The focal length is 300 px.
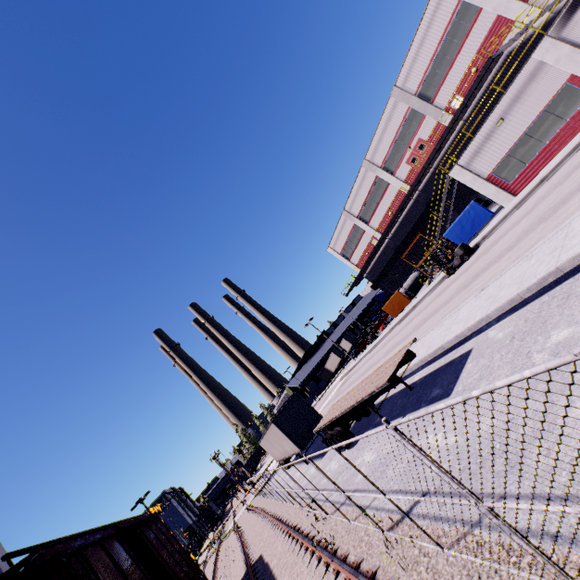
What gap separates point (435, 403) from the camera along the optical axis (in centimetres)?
943

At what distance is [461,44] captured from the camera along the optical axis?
994 inches

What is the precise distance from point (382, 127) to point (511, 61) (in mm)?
11896

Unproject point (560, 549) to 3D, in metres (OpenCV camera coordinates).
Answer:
(2.82, 2.71, 3.08)

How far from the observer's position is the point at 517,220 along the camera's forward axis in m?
17.1

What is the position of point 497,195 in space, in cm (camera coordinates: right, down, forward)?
(1578, -721, 2275)

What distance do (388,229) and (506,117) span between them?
675 inches

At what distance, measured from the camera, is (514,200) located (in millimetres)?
21065

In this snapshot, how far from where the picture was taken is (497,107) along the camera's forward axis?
2003cm

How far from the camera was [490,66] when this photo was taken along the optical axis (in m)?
24.7

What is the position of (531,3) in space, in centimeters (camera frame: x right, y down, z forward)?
(1742, -2067, 2171)

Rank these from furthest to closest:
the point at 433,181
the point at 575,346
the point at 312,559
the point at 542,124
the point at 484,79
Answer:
1. the point at 433,181
2. the point at 484,79
3. the point at 542,124
4. the point at 312,559
5. the point at 575,346

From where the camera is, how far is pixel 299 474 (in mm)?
21897

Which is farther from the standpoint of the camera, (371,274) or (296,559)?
(371,274)

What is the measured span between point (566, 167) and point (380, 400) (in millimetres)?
15764

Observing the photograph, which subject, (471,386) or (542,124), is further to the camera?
(542,124)

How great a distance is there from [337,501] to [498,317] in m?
8.19

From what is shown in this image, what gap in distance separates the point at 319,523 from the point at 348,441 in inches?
304

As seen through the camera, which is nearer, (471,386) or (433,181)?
(471,386)

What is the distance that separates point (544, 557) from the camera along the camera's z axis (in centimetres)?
261

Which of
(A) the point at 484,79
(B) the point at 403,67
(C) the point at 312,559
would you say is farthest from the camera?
(B) the point at 403,67

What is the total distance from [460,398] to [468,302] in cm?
1224

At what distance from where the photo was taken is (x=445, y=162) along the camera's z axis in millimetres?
31265
